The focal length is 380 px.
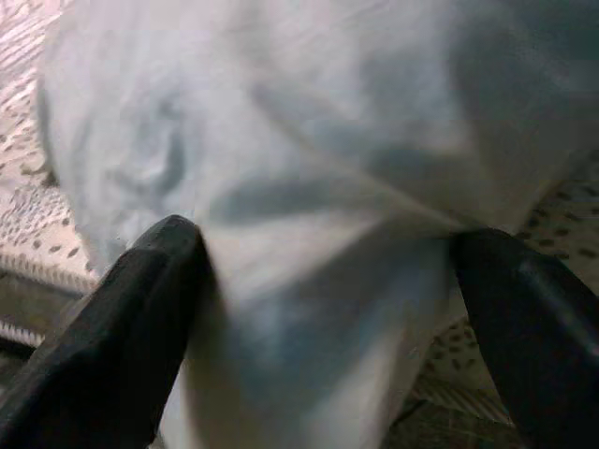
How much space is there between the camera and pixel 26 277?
0.906ft

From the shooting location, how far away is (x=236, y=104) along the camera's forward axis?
0.08 meters

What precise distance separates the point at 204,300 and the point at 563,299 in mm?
69

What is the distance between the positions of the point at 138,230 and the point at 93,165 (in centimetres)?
3.8

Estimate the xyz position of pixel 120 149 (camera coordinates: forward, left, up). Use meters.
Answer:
(0.113, 0.054, 0.022)

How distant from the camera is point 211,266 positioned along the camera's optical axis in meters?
0.09

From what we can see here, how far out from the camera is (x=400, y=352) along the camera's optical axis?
8.1cm

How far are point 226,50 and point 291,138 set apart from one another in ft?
0.09

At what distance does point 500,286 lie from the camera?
0.08 metres

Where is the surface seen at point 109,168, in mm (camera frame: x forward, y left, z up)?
(119, 59, 17)

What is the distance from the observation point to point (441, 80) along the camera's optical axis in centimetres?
7.3

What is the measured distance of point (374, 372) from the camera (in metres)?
0.08

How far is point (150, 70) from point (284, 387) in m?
0.09

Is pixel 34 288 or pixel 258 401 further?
pixel 34 288

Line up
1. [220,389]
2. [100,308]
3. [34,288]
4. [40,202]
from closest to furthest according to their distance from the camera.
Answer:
[100,308]
[220,389]
[34,288]
[40,202]

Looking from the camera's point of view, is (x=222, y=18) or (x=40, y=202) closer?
(x=222, y=18)

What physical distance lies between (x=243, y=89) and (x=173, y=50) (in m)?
0.03

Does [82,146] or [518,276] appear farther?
[82,146]

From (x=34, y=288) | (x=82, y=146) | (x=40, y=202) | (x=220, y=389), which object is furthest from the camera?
(x=40, y=202)

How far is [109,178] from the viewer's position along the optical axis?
0.12 metres

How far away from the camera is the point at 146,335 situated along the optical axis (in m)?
0.07

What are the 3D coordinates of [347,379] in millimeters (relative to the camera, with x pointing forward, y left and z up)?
(79, -10, -32)
